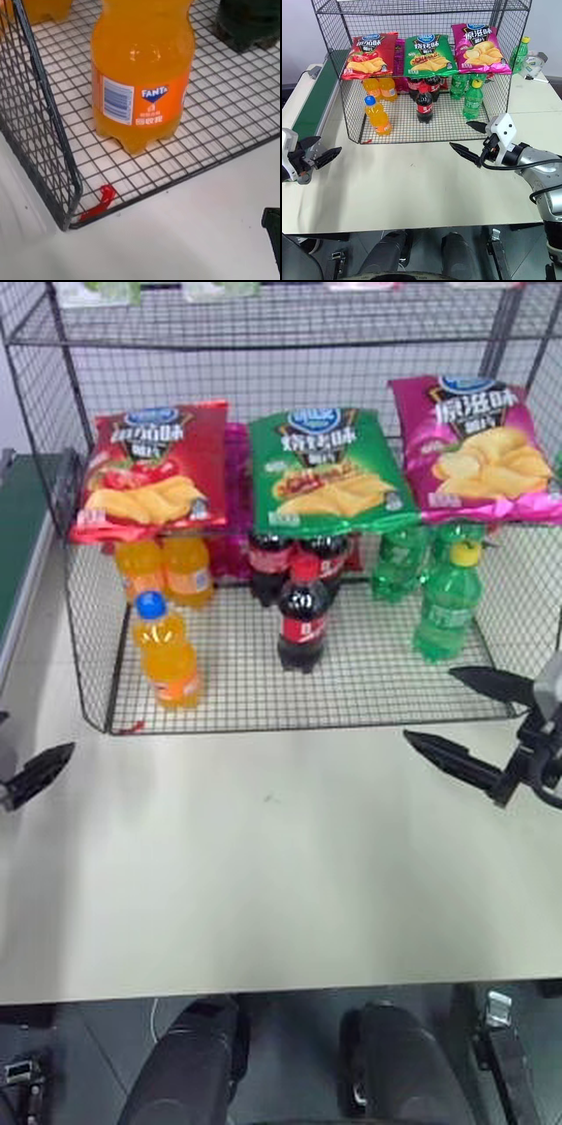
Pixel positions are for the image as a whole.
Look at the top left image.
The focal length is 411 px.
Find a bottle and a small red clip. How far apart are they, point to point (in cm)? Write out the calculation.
Bottle: pixel (145, 40), depth ≈ 22.2 cm
Small red clip: pixel (106, 194), depth ≈ 26.7 cm
Difference across the image ≈ 8.7 cm
Depth difference = 26.7 − 22.2 = 4.5 cm
Distance = √(difference across the image² + depth difference²) = √(8.7² + 4.5²) = 9.8 cm
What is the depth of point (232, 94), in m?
0.332
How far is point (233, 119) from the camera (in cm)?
31.3
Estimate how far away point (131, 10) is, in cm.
21.0
